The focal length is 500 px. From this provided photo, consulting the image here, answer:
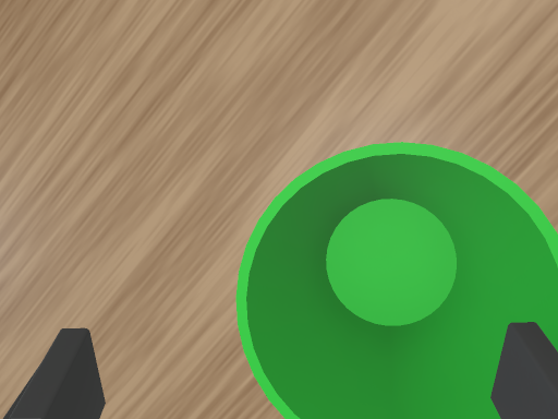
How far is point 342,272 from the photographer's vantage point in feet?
0.715

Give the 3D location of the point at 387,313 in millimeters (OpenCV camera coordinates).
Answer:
(47, 45, 215)

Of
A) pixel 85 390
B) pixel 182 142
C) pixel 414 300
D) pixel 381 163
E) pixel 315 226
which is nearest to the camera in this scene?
pixel 85 390

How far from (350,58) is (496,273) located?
4.30 inches

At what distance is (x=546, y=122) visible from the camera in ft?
0.667

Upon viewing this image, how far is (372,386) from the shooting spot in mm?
166

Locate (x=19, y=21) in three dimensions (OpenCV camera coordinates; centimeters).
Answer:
(-12.9, -9.4, 24.9)

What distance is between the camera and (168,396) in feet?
0.790

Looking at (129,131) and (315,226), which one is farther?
(129,131)

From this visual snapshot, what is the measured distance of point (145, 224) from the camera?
0.240 meters

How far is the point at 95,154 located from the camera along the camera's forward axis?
0.244 m

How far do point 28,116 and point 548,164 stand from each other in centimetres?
24.1

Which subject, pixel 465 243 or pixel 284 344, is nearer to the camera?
pixel 284 344

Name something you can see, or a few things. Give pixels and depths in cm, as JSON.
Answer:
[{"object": "cup", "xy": [392, 285], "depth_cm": 21.4}]

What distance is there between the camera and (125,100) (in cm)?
23.9

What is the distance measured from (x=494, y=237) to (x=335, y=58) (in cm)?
10.6

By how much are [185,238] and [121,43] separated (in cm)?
9.8

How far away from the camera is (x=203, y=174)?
0.233 m
